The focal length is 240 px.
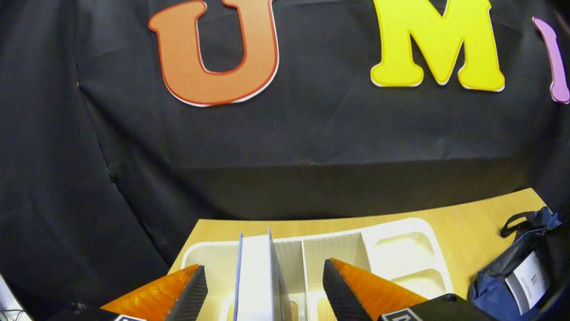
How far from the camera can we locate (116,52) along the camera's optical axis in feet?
1.288

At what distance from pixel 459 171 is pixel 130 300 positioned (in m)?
0.629

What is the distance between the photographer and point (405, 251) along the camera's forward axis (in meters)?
0.253

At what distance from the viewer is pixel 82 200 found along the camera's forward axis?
449 millimetres

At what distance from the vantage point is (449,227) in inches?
17.58

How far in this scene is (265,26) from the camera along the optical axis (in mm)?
376

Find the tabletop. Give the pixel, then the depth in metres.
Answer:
(454,228), 0.440 metres

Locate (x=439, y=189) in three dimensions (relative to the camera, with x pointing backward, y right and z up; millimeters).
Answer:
(-489, 392, -79)

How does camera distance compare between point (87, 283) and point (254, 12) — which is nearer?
point (254, 12)

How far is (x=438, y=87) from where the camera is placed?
0.385m

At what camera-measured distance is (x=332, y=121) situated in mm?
450

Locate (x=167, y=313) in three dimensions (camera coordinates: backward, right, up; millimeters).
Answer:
(-70, -49, -75)

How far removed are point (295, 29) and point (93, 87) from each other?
52.2 centimetres

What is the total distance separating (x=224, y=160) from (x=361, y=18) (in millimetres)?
447

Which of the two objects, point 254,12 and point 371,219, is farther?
point 371,219

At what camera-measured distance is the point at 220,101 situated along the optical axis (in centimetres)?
44.7

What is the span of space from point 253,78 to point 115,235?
0.646 meters
